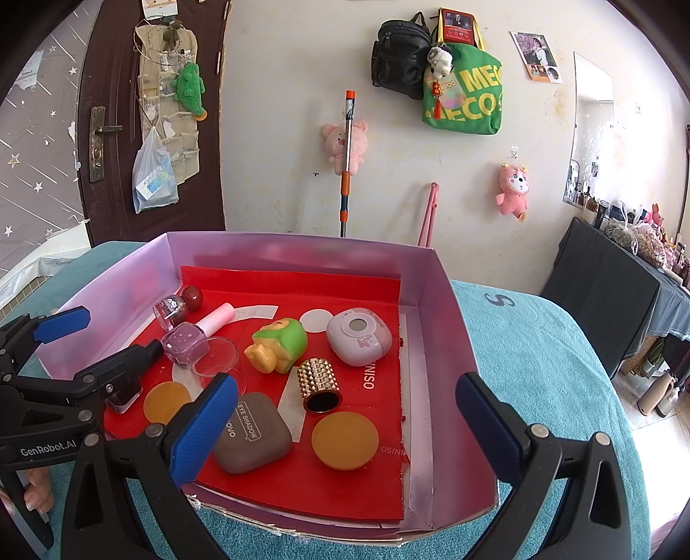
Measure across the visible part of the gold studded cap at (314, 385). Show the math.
Real size ≈ 2.3 cm
Edges: (300, 389), (336, 381)
Size in pixels = √((336 − 300)² + (389 − 381)²) = 37 px
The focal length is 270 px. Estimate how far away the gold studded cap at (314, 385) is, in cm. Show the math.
Depth = focal length × real size / size in pixels = 270 × 2.3 / 37 = 16.8 cm
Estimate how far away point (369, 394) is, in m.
0.18
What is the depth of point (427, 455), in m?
0.14
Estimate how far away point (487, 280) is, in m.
1.22
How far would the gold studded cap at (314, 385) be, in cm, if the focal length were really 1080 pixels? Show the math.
Depth = focal length × real size / size in pixels = 1080 × 2.3 / 37 = 67.1 cm
